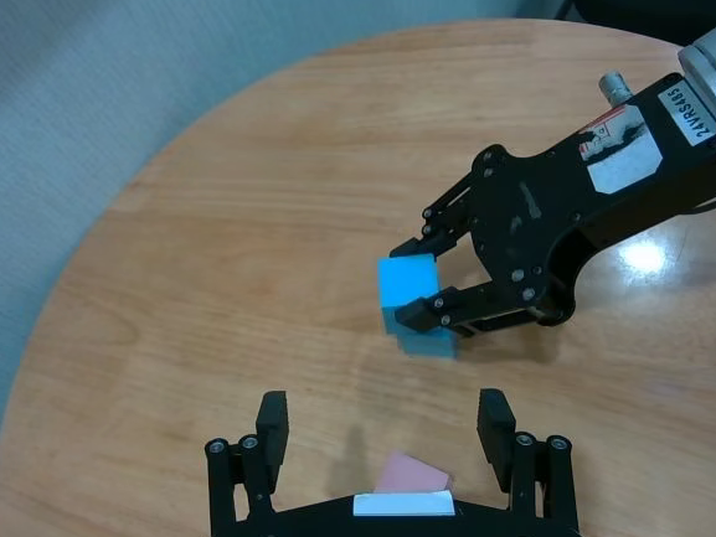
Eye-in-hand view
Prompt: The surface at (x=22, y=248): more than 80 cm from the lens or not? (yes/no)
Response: no

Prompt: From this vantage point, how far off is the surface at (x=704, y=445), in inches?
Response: around 9.2 in

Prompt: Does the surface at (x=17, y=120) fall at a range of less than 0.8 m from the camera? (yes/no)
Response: yes

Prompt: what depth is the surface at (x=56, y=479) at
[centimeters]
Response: around 31.8 cm

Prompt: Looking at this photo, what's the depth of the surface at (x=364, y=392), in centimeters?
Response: around 29.3 cm

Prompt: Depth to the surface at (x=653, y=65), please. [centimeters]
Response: around 35.8 cm

